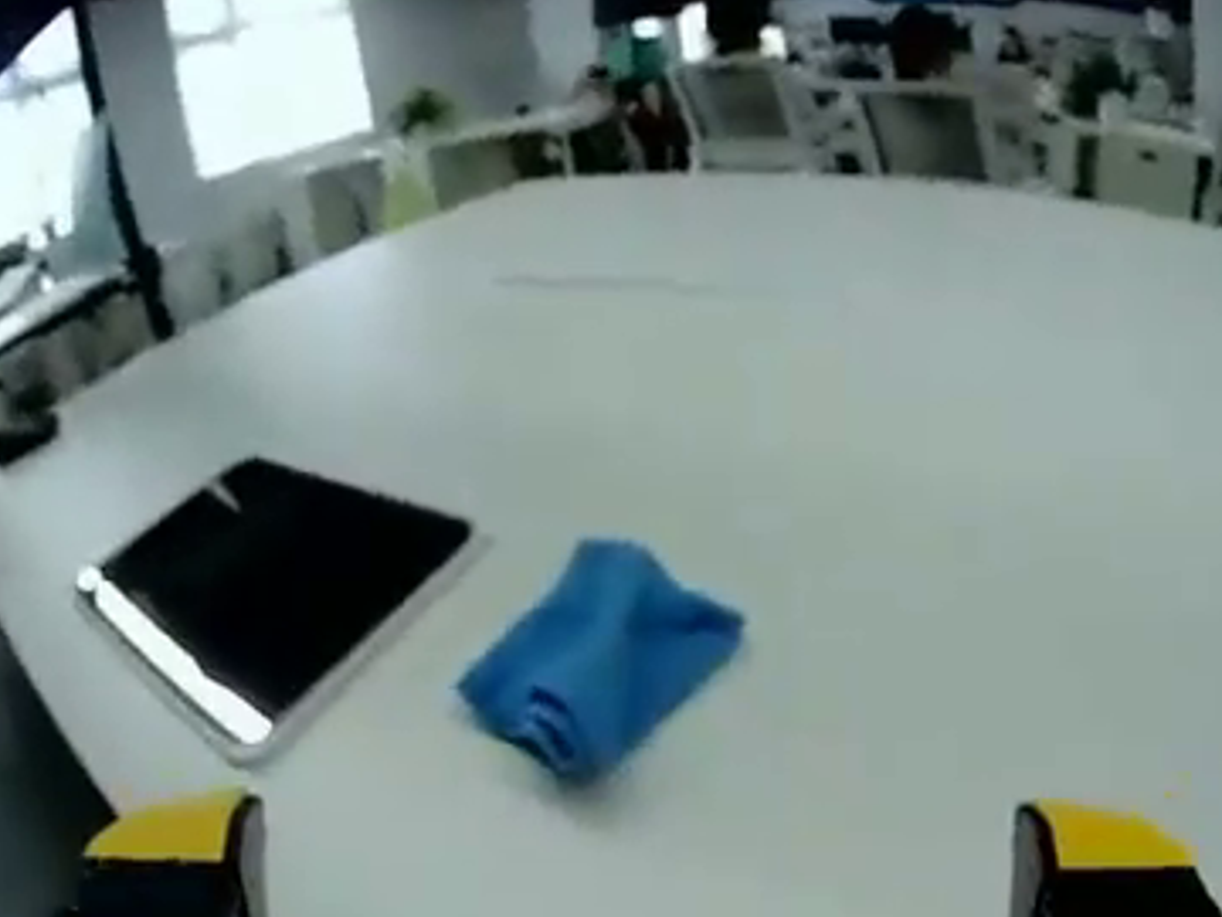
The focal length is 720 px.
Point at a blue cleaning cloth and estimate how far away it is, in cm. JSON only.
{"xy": [602, 660], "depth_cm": 22.3}
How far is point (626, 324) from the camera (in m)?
0.560
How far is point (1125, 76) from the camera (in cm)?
226.3
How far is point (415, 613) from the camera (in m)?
0.301
